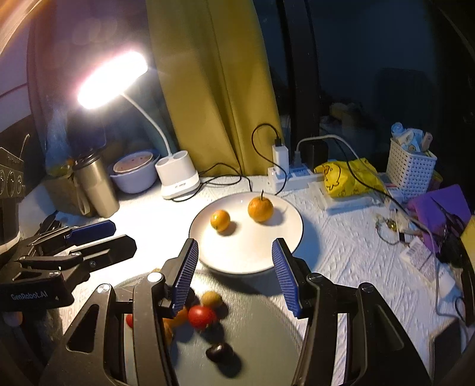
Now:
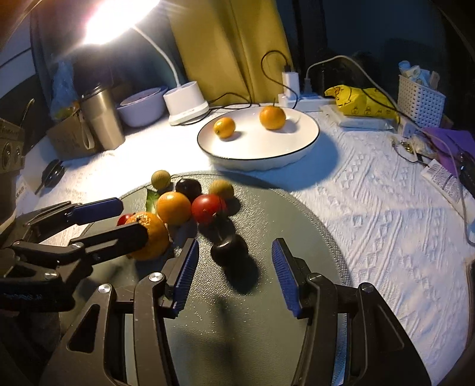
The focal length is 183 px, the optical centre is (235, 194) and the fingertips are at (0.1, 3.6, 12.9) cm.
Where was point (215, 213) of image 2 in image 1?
[207, 325]
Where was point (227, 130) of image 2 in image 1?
[223, 225]
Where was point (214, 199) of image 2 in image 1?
[206, 312]
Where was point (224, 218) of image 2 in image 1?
[215, 326]
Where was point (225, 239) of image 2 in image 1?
[216, 347]
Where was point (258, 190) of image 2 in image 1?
[245, 296]
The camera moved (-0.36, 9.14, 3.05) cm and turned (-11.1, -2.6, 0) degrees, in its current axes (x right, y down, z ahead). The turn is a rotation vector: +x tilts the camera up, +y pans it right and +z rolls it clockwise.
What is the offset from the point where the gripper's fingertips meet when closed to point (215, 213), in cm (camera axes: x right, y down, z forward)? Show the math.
In image 1: (207, 325)
Lens distortion: too large to triangulate
Depth: about 15.3 cm
Right of the camera = (x - centre x) * depth / focal length = (215 - 235) * 15.3 / 183 = -1.7 cm
Down from the camera = (y - centre y) * depth / focal length = (213 - 194) * 15.3 / 183 = 1.6 cm
Offset = (right, down, depth) - fingertips = (-1.7, 1.6, 15.3) - (0.1, 3.6, 12.9) = (-1.8, -2.0, 2.4) cm
Between the fingers? no
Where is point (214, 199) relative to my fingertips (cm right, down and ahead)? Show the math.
In image 1: (206, 312)
Lens distortion: too large to triangulate
Depth: about 15.8 cm
Right of the camera = (x - centre x) * depth / focal length = (214 - 235) * 15.8 / 183 = -1.8 cm
Down from the camera = (y - centre y) * depth / focal length = (199 - 194) * 15.8 / 183 = 0.4 cm
Offset = (right, down, depth) - fingertips = (-1.8, 0.4, 15.8) - (0.1, 3.6, 12.9) = (-1.9, -3.2, 2.9) cm
Between the fingers? no
